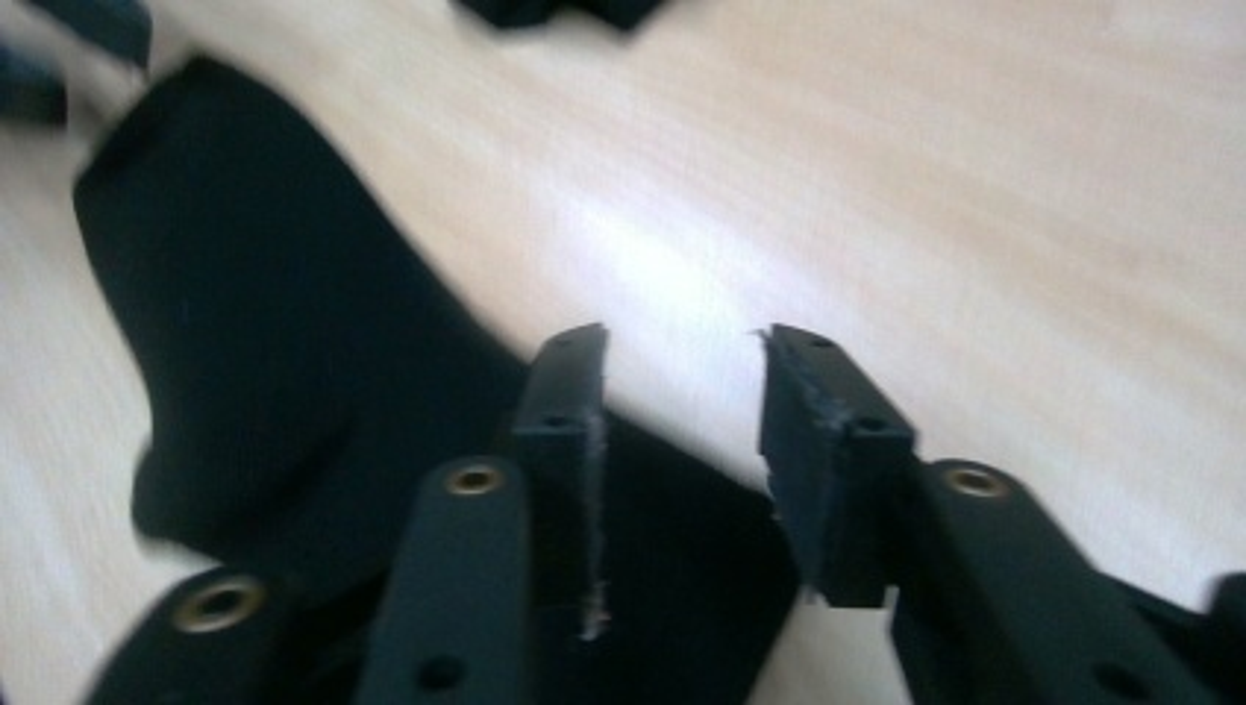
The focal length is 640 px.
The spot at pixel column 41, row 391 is 0 centimeters above the table.
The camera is 15 centimeters above the table.
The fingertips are 5 centimeters off the table.
